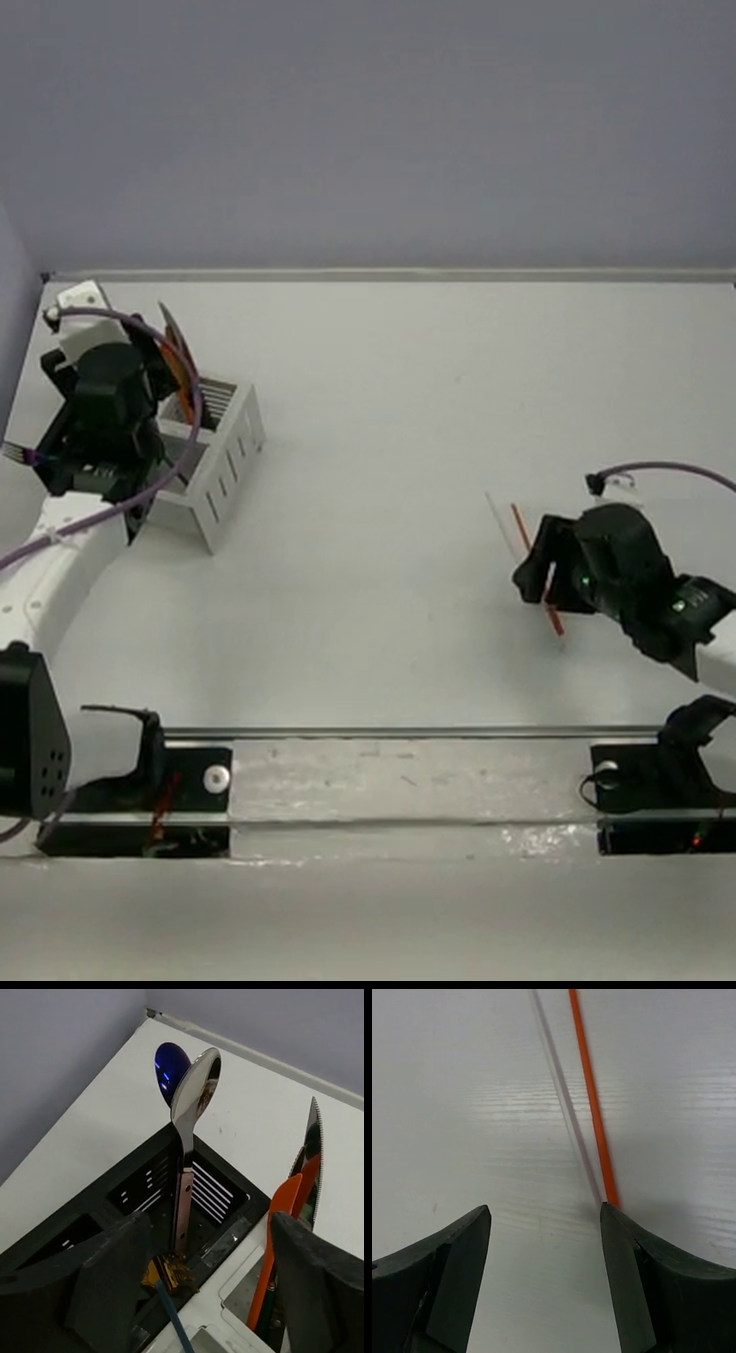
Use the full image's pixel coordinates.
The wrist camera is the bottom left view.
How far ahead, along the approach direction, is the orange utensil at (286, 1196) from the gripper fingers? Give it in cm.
About 4.1 centimeters

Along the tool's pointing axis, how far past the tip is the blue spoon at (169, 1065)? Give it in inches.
About 5.3 inches

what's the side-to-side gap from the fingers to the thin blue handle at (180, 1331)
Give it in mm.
19 millimeters left

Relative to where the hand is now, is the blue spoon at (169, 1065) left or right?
Left

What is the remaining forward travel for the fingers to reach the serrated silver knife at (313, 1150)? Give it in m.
About 0.065 meters

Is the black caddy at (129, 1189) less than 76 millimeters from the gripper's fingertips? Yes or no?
No

